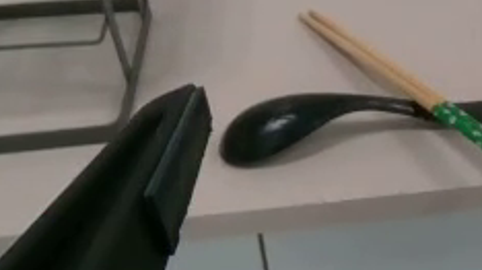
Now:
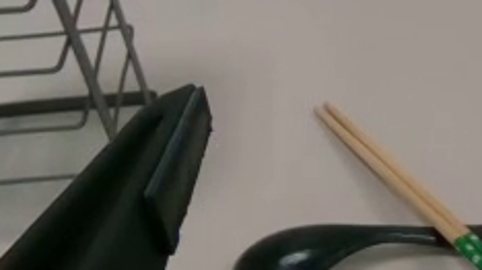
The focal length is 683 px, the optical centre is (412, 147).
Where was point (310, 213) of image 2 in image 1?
[294, 95]
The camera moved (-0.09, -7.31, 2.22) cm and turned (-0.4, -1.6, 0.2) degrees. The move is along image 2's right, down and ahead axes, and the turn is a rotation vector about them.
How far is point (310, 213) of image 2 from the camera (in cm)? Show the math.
In image 1: (294, 95)
Lens distortion: small
Without the rotation = (294, 95) rotated by (0.4, 1.6, -0.2) degrees = (313, 91)
Shift in y = 91 − 213 = -122 px
Pixels from centre = 91 − 147 = -56 px
Depth = (focal length × move down − pixels from centre × move ahead) / shift = (683 × (-7.31) − (-56) × 2.22) / (-122) = (-4992.73 − (-124.32)) / (-122) = -4868.41 / (-122) = 39.9 cm
